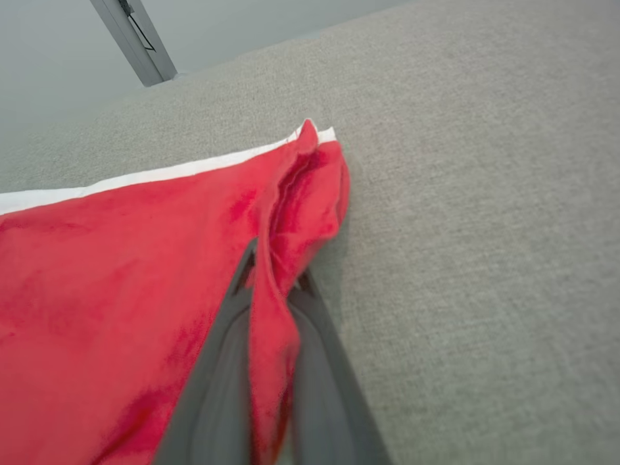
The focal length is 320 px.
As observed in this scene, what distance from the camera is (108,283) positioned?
0.129m

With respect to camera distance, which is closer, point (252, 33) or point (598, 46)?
point (598, 46)

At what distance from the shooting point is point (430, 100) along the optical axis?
187 millimetres

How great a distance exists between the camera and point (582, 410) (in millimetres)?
98

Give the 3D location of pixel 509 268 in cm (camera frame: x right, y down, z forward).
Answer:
(7.2, 1.3, 12.4)

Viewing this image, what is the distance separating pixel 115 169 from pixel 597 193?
25.7cm

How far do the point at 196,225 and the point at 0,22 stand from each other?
619 mm

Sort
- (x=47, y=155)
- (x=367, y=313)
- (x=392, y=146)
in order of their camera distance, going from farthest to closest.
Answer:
(x=47, y=155), (x=392, y=146), (x=367, y=313)

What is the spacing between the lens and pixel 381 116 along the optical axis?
7.35 inches

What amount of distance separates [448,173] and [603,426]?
0.104 metres

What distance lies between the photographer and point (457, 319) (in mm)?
117

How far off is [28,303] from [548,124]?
0.257m

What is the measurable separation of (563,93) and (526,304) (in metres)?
0.126

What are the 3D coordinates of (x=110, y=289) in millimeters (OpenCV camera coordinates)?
(-83, 24, 126)

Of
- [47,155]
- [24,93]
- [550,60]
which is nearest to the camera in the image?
[550,60]

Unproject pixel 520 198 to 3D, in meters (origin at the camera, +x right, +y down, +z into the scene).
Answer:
(0.087, -0.014, 0.141)

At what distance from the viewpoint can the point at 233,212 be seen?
0.446 feet

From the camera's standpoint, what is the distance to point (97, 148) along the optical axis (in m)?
0.229

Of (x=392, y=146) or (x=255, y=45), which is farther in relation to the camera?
(x=255, y=45)

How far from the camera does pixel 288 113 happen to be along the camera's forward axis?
20.4 cm

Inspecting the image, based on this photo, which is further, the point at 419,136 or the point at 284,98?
the point at 284,98

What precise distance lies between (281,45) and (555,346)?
28.8cm

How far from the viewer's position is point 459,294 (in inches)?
4.78
